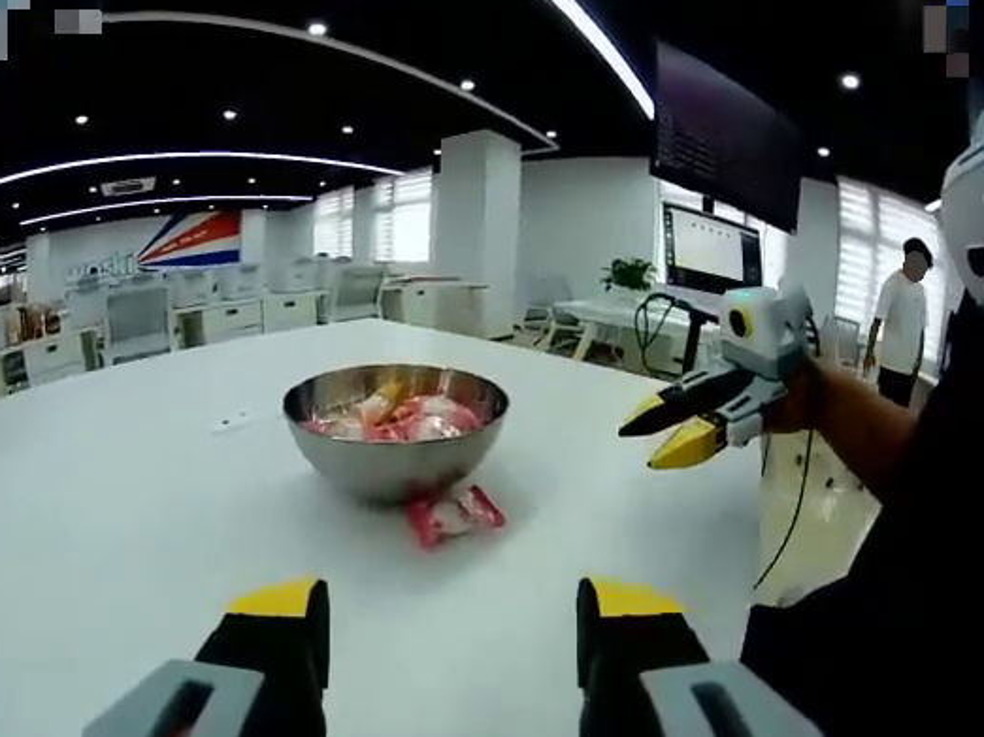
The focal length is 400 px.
If a scanner moves across this frame right to left, which of the monitor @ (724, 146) or the red packet @ (438, 519) gets scanned earlier?
(A) the monitor (B) the red packet
-> (A) the monitor
Assuming they are the same real size, which would fill less of this camera's frame, the monitor or the red packet @ (438, 519)?
(A) the red packet (B) the monitor
-> (B) the monitor
With the photo rotated by one half turn, is the monitor to the left or right of the red packet @ (438, 519)?
(A) right (B) left
-> (B) left
If a horizontal line swept down the image from its top edge, which would it touch first, the red packet @ (438, 519) or the monitor?
(A) the red packet (B) the monitor
-> (B) the monitor
